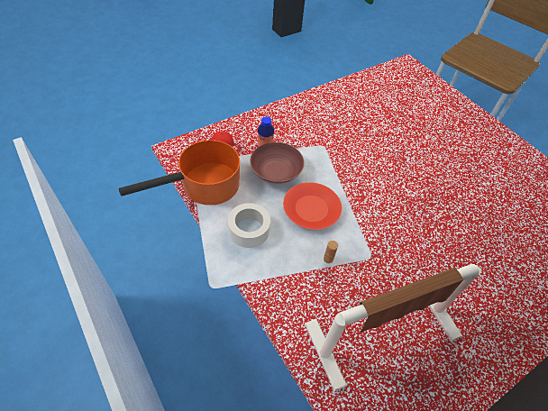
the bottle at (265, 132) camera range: 1.24 metres
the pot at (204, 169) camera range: 1.24 metres
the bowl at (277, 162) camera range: 1.28 metres
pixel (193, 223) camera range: 2.07 metres
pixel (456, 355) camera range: 0.95 metres
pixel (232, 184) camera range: 1.14 metres
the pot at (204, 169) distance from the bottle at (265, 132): 0.22 metres
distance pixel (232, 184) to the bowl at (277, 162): 0.20 metres
